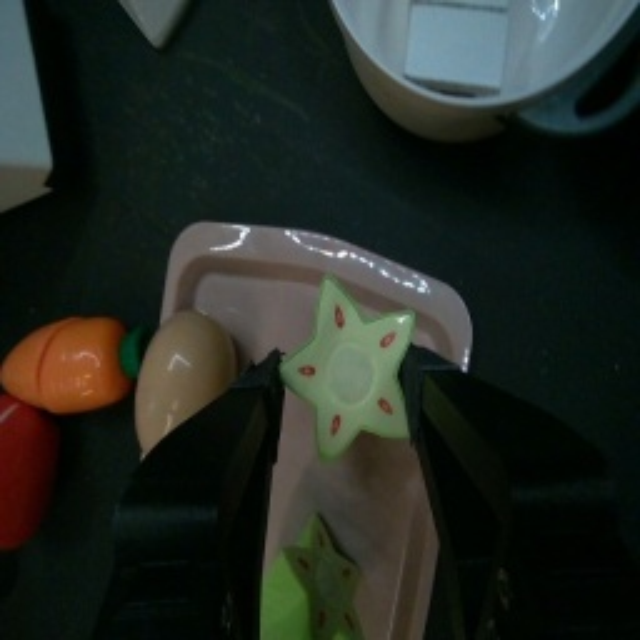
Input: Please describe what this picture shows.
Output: The picture shows a dark gripper around a green star-shaped toy slice above a pale pink tray, with other toy food items and a light-coloured cup nearby on a dark surface.
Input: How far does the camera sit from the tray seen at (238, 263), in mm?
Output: It's 185 millimetres away.
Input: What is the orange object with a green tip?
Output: It appears to be a toy carrot.
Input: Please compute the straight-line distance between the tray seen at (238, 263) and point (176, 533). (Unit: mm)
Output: Estimated: 125 millimetres.
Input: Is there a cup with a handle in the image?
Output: Yes, there is a cup with a handle in the image.
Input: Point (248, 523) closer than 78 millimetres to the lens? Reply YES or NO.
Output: NO
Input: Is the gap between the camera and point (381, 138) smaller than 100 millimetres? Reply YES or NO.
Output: NO
